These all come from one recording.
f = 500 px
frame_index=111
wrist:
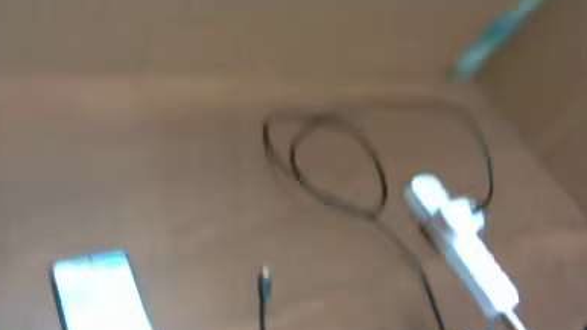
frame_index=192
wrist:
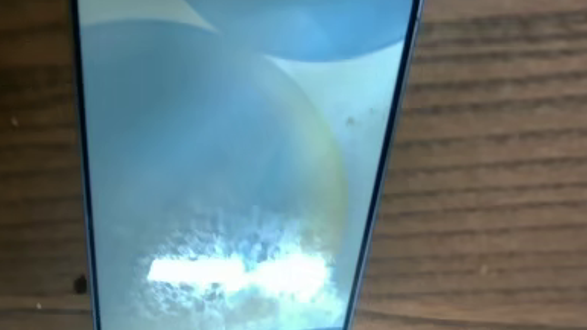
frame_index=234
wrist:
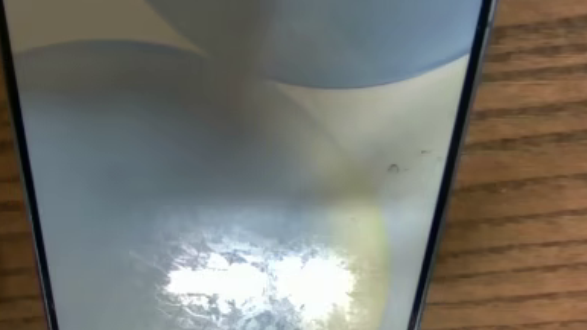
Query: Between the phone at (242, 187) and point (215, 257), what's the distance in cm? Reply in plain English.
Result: The distance is about 1.5 cm.
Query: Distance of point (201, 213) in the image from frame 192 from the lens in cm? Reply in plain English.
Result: It's about 12.2 cm away.
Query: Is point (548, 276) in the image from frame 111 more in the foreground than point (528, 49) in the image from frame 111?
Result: Yes
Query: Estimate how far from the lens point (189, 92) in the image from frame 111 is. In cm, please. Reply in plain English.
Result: About 68.5 cm.
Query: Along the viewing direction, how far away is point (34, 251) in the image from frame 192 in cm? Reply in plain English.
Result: Looks like 13.0 cm.
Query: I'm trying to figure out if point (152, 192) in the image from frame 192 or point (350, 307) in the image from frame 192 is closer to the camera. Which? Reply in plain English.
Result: Point (152, 192) in the image from frame 192, it seems.
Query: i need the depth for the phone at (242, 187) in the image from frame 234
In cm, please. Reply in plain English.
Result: It's roughly 8.7 cm from the lens.
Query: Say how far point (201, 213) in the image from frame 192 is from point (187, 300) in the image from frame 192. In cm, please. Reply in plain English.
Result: roughly 2.8 cm
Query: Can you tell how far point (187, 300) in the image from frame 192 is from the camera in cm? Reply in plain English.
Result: Its depth is about 13.3 cm.
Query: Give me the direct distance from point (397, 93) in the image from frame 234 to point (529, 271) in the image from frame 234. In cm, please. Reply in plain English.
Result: I get 5.7 cm.
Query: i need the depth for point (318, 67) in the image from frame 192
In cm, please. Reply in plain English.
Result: Depth: 11.2 cm.
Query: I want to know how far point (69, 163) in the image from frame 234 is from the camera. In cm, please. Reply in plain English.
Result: I'd say 8.0 cm.
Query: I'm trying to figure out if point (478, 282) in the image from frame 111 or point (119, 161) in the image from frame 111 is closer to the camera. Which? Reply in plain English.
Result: Pretty sure it's point (119, 161) in the image from frame 111.
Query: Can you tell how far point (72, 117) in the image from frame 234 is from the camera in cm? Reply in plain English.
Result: It's roughly 7.7 cm from the lens.
